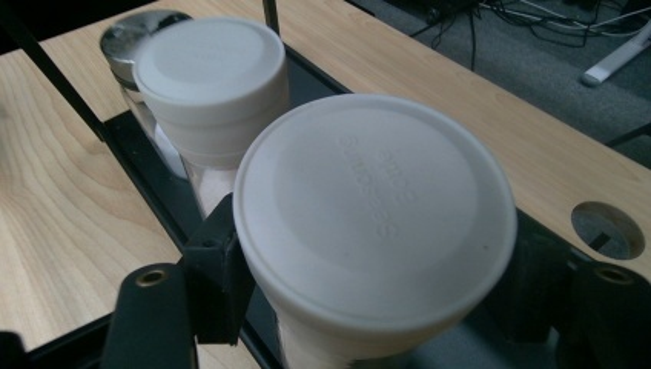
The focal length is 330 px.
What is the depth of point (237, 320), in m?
0.075
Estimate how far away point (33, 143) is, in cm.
29.6
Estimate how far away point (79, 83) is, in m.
0.344
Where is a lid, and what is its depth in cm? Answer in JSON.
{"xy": [392, 268], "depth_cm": 6.0}
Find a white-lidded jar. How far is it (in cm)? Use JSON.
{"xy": [211, 65], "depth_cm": 12.0}
